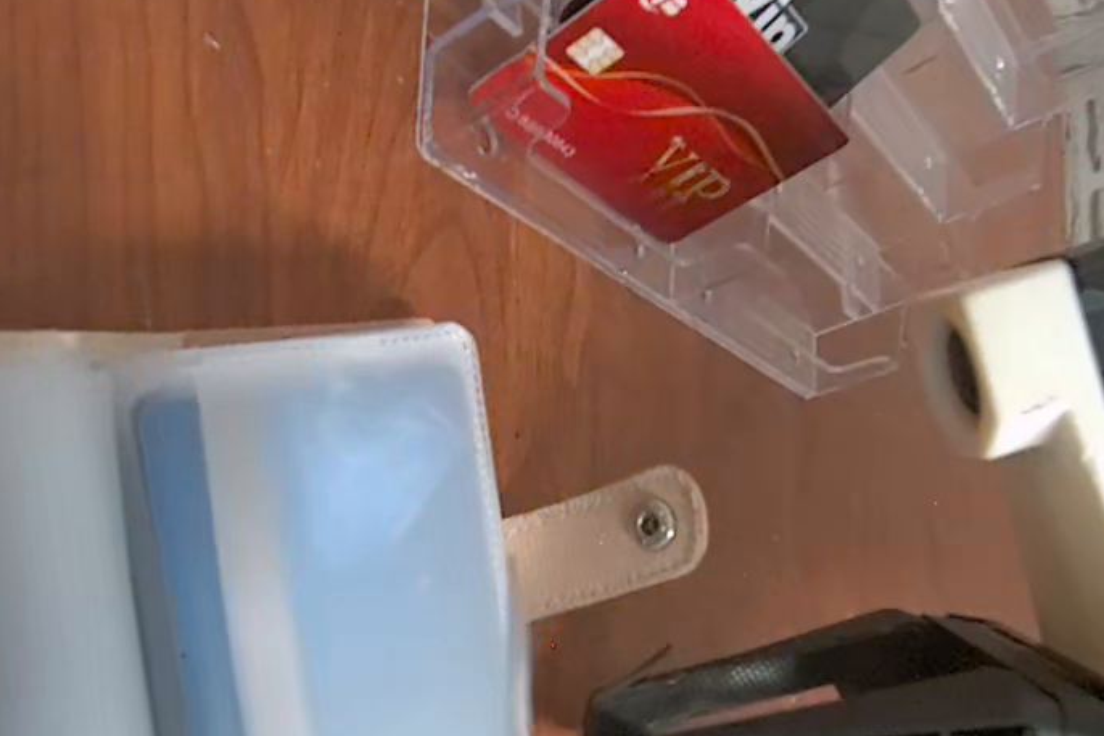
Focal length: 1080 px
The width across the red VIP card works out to 0.05 m.
